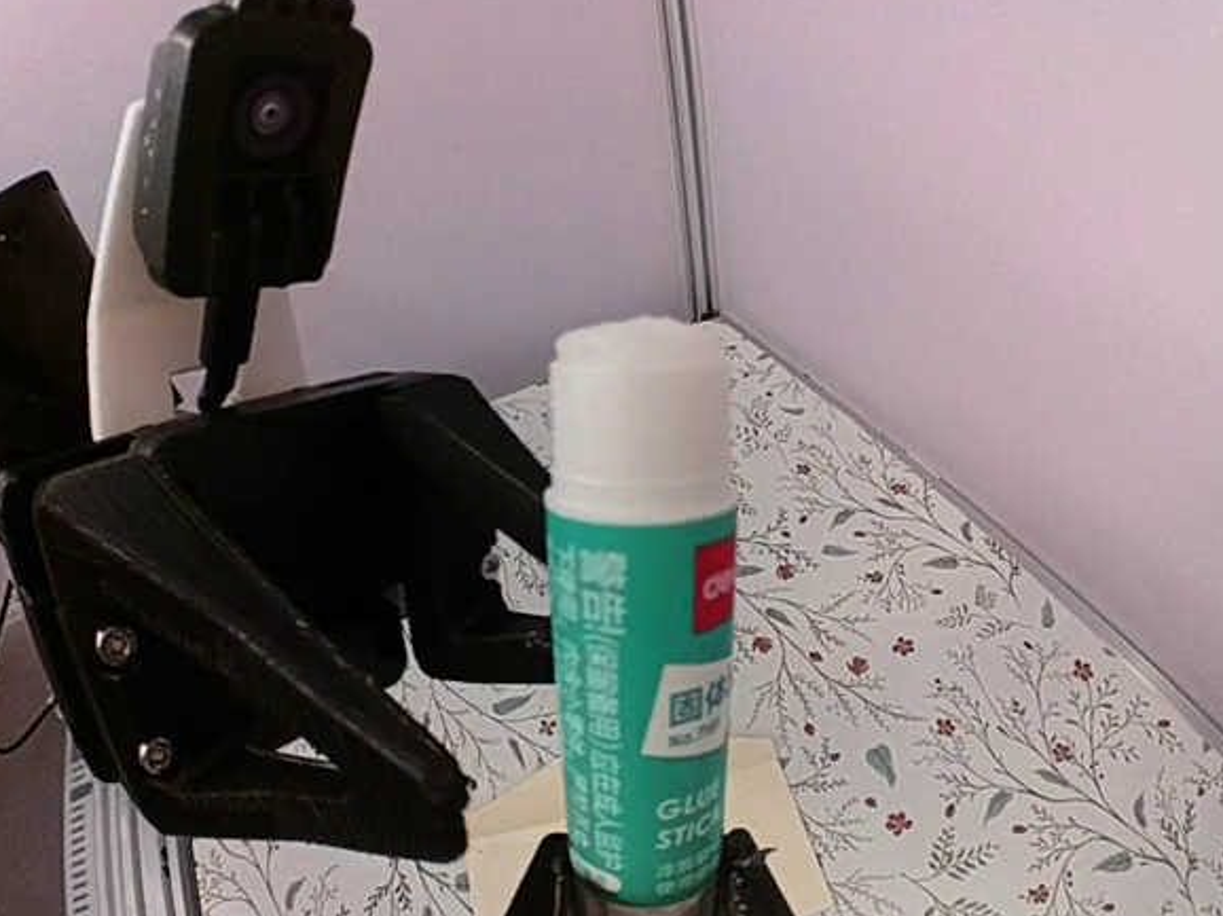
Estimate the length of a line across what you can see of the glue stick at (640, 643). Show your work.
Real size ≈ 1.8 cm
Opposite edges: (553, 643), (733, 643)
Apparent size = 733 − 553 = 180 px
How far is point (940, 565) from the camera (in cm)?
56.0
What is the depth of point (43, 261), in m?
0.13
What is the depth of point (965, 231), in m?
0.50
